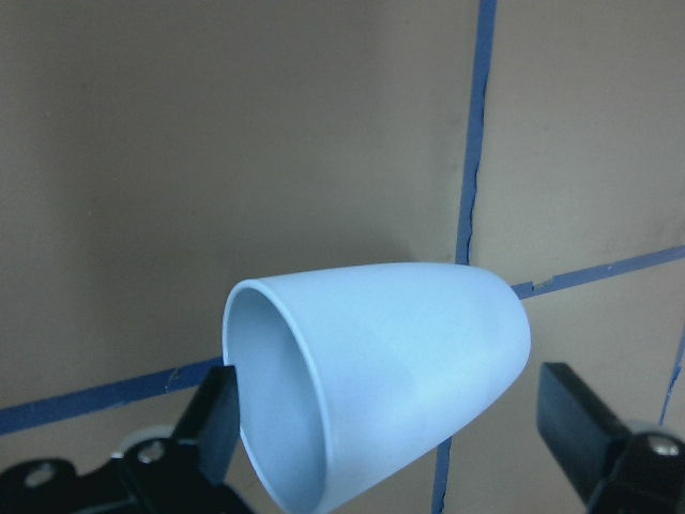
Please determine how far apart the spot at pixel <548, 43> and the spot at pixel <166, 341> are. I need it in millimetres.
218
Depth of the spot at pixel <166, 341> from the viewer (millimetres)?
187
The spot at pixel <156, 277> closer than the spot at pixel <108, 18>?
no
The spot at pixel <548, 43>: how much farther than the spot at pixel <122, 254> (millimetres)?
69
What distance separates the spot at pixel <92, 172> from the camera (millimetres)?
160
